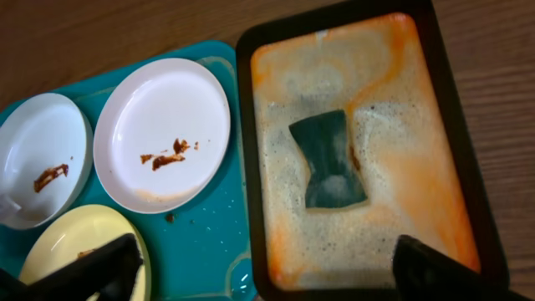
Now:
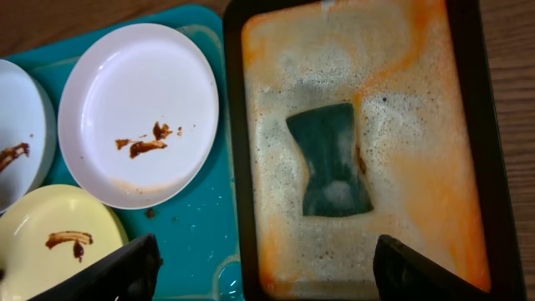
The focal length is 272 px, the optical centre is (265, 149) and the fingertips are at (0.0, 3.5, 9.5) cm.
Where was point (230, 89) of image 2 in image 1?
[241, 106]
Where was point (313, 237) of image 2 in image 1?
[316, 230]
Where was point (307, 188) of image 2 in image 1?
[308, 184]
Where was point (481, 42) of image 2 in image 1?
[446, 60]
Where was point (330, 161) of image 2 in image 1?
[327, 158]
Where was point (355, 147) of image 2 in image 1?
[349, 147]
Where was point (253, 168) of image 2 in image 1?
[262, 171]
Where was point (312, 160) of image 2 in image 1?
[312, 161]
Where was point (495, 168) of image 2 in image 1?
[470, 162]
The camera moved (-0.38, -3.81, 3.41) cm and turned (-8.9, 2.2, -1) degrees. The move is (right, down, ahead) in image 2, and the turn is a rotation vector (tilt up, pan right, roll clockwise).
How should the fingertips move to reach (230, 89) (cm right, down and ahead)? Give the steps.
In image 1: (241, 106)
Lens distortion: small
With the camera's turn undone = (241, 106) rotated by (8.9, -2.2, 1) degrees = (230, 60)
Parallax in y = 60 − 89 = -29 px
Pixels from centre = 60 − 149 = -89 px
Depth = (focal length × move down − pixels from centre × move ahead) ÷ parallax = (272 × (-3.81) − (-89) × 3.41) ÷ (-29) = (-1036.32 − (-303.49)) ÷ (-29) = -732.83 ÷ (-29) = 25.3 cm
Right of the camera = (x − centre x) × depth ÷ focal length = (230 − 265) × 25.3 ÷ 272 = -3.3 cm
Down from the camera = (y − centre y) × depth ÷ focal length = (89 − 149) × 25.3 ÷ 272 = -5.6 cm
From the fingertips = (right, down, depth) − fingertips = (-3.3, -5.6, 25.3) − (0.0, 3.5, 9.5) = (-3.3, -9.1, 15.8) cm
If I closed now, would that point be between the fingertips? no
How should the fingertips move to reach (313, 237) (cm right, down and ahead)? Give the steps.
In image 1: (316, 230)
Lens distortion: small
With the camera's turn undone = (316, 230) rotated by (8.9, -2.2, 1) degrees = (303, 186)
Parallax in y = 186 − 237 = -51 px
Pixels from centre = 186 − 149 = 37 px
Depth = (focal length × move down − pixels from centre × move ahead) ÷ parallax = (272 × (-3.81) − 37 × 3.41) ÷ (-51) = (-1036.32 − 126.17) ÷ (-51) = -1162.49 ÷ (-51) = 22.8 cm
Right of the camera = (x − centre x) × depth ÷ focal length = (313 − 265) × 22.8 ÷ 272 = 4.0 cm
Down from the camera = (y − centre y) × depth ÷ focal length = (237 − 149) × 22.8 ÷ 272 = 7.4 cm
From the fingertips = (right, down, depth) − fingertips = (4.0, 7.4, 22.8) − (0.0, 3.5, 9.5) = (4.0, 3.9, 13.3) cm
If I closed now, would that point be between the fingertips? no
